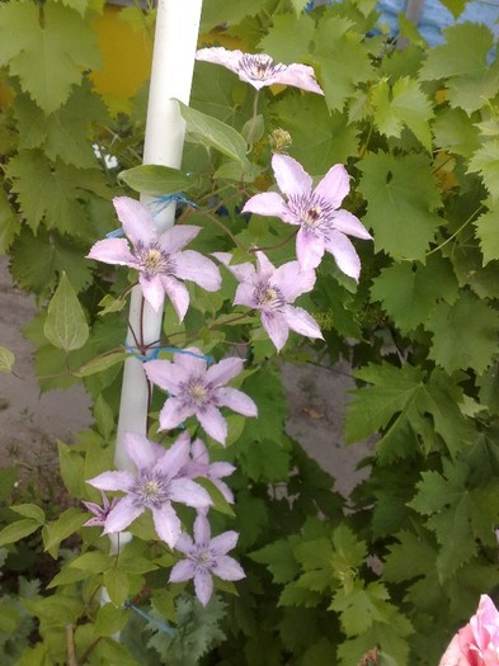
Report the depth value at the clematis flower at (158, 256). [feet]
3.4 feet.

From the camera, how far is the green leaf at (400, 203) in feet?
4.5 feet.

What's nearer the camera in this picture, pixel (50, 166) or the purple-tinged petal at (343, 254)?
The purple-tinged petal at (343, 254).

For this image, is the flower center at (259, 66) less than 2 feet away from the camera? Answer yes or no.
No.

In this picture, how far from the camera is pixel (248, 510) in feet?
6.1 feet.

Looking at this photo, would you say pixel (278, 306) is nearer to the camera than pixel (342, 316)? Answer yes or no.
Yes.

